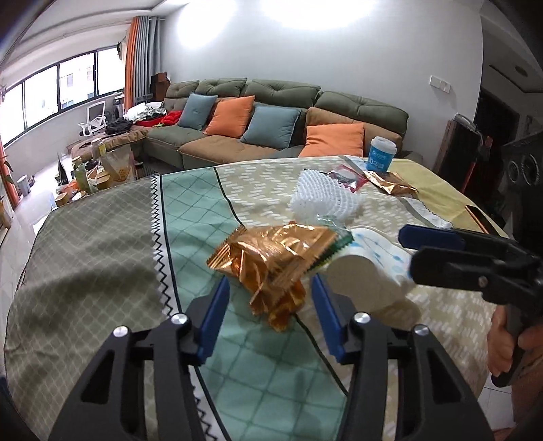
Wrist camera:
depth from camera for the spot at pixel <151, 105>
around 203.4 cm
Please tell me the depth of the patterned tablecloth seen at <102, 244> as seen from the camera.
around 15.3 cm
What distance separates the spot at pixel <291, 272> from the crumpled copper foil wrapper seen at <272, 258>?
around 1.5 cm
Check: the crumpled copper foil wrapper seen at <272, 258> nearer than 8 cm to camera? Yes or no?
no
distance camera the spot at pixel <304, 307>
around 15.0 cm
how far away is the spot at pixel <120, 289> from the camera in this shot
around 12.9 cm
Tell me the distance from the viewpoint to the spot at pixel <211, 395>.
around 9.0 cm
What is the distance between the camera and the spot at pixel <147, 203>?
around 22.1 cm
